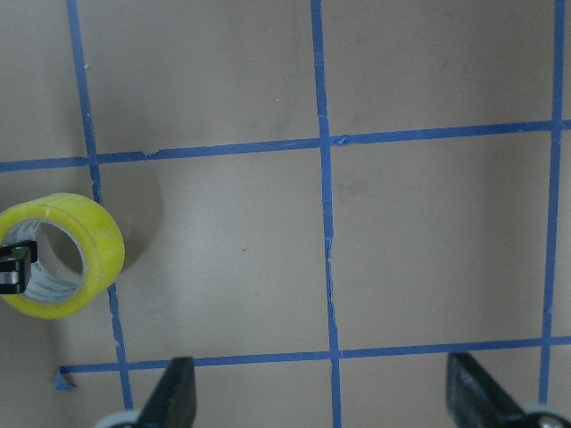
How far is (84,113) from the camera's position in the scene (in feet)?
1.412

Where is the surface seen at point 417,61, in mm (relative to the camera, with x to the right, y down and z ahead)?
(131, -152, 415)

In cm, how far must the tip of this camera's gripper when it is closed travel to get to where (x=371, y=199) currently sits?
30.1

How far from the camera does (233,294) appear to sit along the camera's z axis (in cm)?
46.4

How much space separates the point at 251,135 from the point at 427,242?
0.221m

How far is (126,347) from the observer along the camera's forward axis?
47.8 cm

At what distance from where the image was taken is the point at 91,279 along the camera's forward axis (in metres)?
0.386

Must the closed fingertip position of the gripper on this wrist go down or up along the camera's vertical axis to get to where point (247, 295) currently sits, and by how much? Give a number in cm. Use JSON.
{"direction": "down", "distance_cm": 3.4}

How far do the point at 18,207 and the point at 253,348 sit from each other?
0.279 meters

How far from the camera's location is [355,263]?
0.455 metres

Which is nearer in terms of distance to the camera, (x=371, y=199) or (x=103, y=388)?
(x=371, y=199)

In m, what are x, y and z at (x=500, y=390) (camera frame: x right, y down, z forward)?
(0.061, 0.050, 0.118)

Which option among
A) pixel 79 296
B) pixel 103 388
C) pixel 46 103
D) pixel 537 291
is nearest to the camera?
pixel 79 296

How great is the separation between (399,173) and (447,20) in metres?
0.156

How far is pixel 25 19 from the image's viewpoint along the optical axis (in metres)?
0.414

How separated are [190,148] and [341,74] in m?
0.172

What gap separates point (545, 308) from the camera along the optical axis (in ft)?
1.511

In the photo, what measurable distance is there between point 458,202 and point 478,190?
2.4 centimetres

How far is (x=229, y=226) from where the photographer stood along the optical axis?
1.474 feet

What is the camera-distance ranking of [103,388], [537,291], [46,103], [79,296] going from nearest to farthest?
1. [79,296]
2. [46,103]
3. [537,291]
4. [103,388]

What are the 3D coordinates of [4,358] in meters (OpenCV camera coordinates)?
(-0.333, 0.169, 0.484)

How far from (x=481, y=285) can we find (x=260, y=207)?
0.258 metres

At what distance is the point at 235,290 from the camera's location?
0.463 meters

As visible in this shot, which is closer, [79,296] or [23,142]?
[79,296]

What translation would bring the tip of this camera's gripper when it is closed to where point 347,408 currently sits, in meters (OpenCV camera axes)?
(0.059, 0.172, 0.327)

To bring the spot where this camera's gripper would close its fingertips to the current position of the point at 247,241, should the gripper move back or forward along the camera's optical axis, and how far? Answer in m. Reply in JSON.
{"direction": "forward", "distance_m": 0.292}

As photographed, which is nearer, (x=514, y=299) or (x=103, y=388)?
(x=514, y=299)
